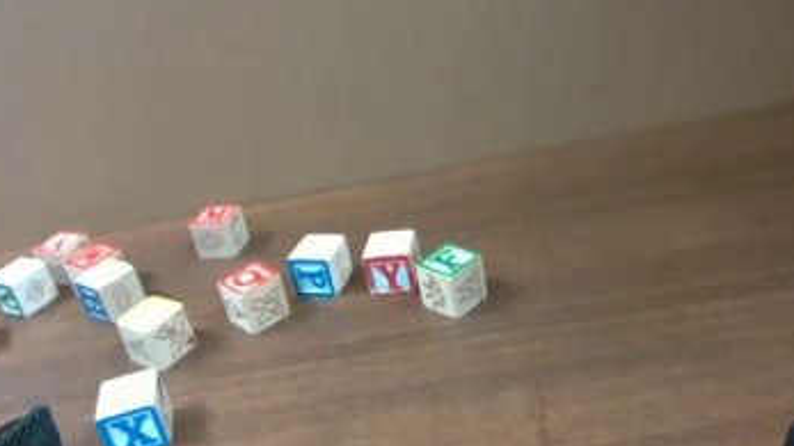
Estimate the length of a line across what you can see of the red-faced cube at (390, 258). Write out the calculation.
Actual span ≈ 3.9 cm
Edge pixels: (390, 232), (390, 293)
Span in pixels = 293 - 232 = 61 px
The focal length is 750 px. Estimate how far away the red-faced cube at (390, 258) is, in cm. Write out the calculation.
Depth = focal length * actual span / span in pixels = 750 * 3.9 / 61 = 48.0 cm
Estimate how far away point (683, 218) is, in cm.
49.4
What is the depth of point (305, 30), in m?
0.579
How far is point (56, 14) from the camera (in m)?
0.560
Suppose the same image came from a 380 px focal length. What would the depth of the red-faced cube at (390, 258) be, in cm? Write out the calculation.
Depth = focal length * actual span / span in pixels = 380 * 3.9 / 61 = 24.3 cm
